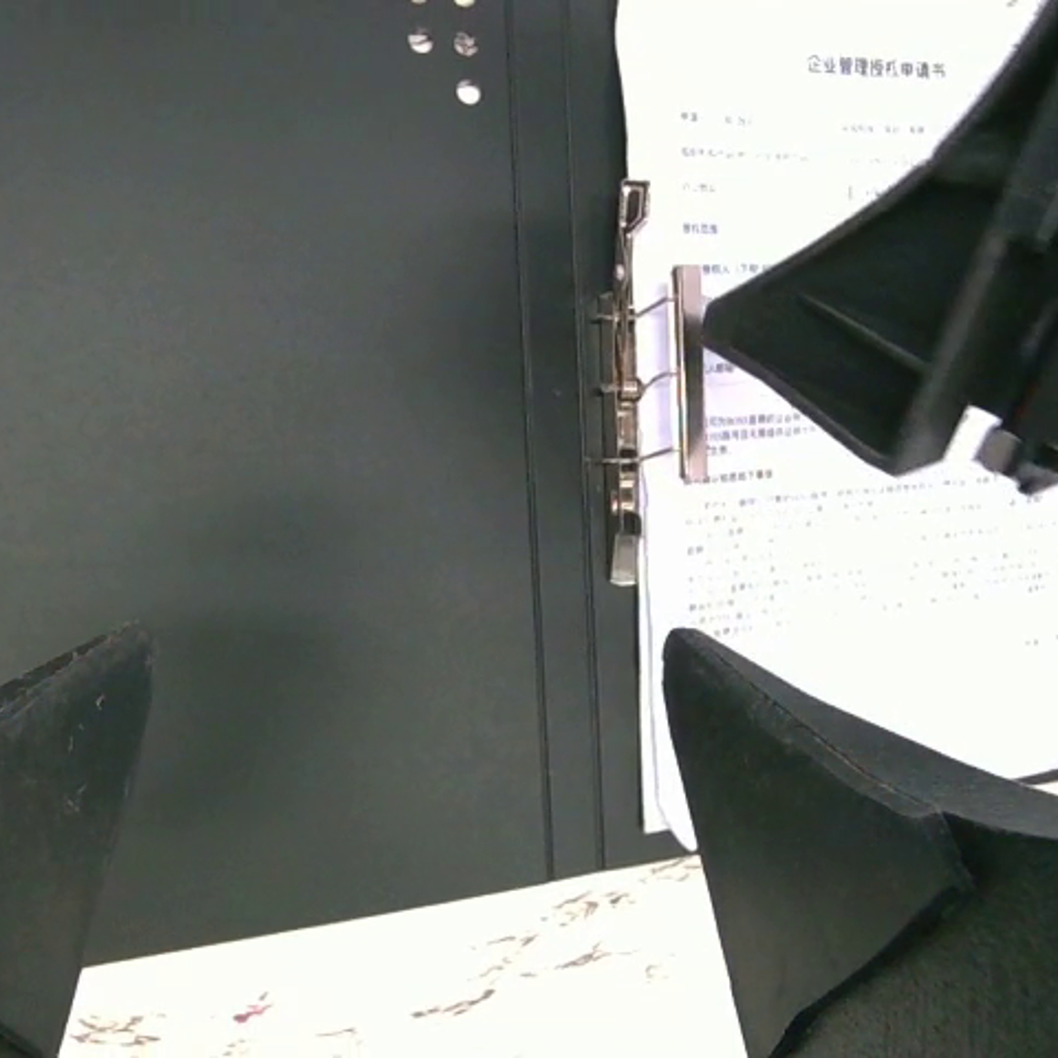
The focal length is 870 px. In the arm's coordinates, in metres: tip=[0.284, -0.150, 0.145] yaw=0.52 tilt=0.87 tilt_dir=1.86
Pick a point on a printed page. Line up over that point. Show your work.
Printed page: pixel (926, 600)
Where the gripper would land: (316, 583)
Error right in the image ≈ 0.237 m
Error up in the image ≈ -0.012 m
Image right, in the arm's axes = (cos(yaw), sin(yaw)) = (cos(0.52), sin(0.52)) = (0.868, 0.497)
Image up, in the arm's axes = (-sin(yaw), cos(yaw)) = (-0.497, 0.868)
Move = error right × image right + error up × image up = 0.237 × (0.868, 0.497) + (-0.012) × (-0.497, 0.868) = (0.212, 0.107) m
Goal = tip + move = (0.284, -0.150) + (0.212, 0.107) = (0.496, -0.043) m
Distance to move = √(0.212² + 0.107²) = 0.237 m
Lined up already (within 0.02 m)? 0.237 ≥ 0.02, so no
